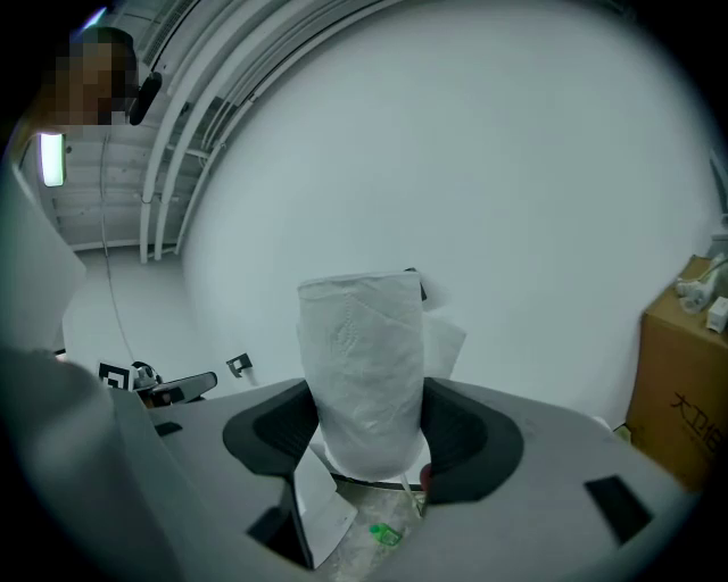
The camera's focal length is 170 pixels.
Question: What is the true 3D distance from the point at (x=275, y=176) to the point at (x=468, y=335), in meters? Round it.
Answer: 1.05 m

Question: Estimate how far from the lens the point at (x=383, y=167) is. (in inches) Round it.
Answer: 19 in

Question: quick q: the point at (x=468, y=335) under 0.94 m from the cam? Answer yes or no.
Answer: yes

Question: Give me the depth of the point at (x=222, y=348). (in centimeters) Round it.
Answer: 126 cm

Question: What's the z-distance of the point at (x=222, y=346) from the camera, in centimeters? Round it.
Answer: 125 cm

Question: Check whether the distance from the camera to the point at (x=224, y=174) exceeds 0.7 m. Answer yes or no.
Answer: yes

